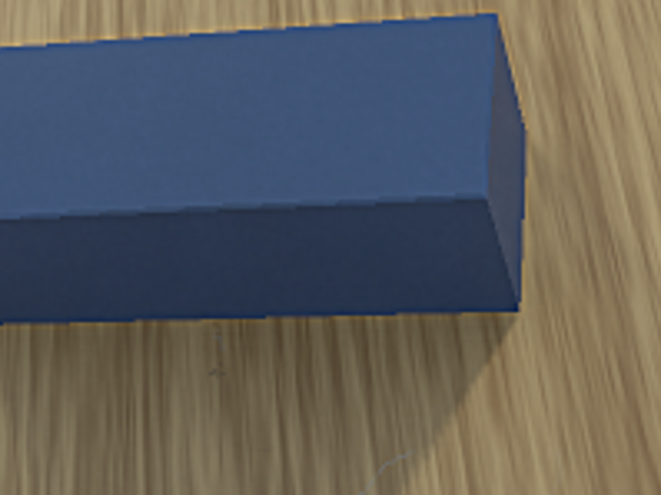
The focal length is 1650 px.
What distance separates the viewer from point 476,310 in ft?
1.129

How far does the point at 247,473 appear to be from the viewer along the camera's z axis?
0.339m

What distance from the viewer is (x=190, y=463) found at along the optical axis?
0.344 m

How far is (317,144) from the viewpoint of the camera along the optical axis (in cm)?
32.1

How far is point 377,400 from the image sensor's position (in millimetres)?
341

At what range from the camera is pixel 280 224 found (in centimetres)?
32.2

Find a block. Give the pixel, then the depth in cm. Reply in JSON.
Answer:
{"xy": [224, 174], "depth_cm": 32.3}
